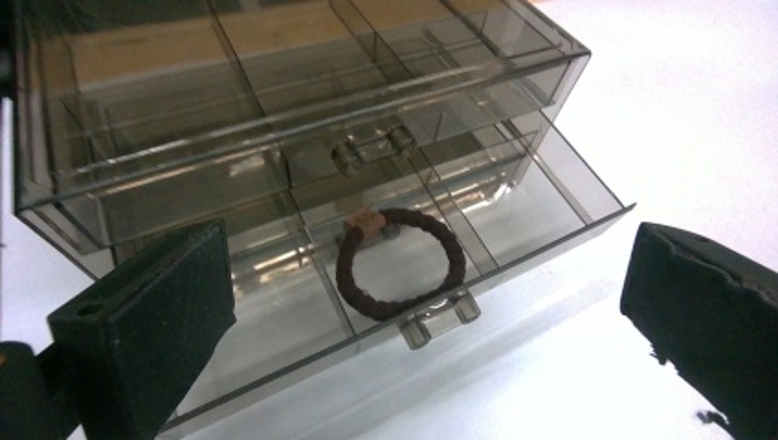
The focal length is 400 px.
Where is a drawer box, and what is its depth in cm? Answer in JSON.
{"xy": [274, 116], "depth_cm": 15.0}
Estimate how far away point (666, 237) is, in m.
0.08
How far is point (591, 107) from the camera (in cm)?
33.3
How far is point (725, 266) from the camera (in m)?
0.07
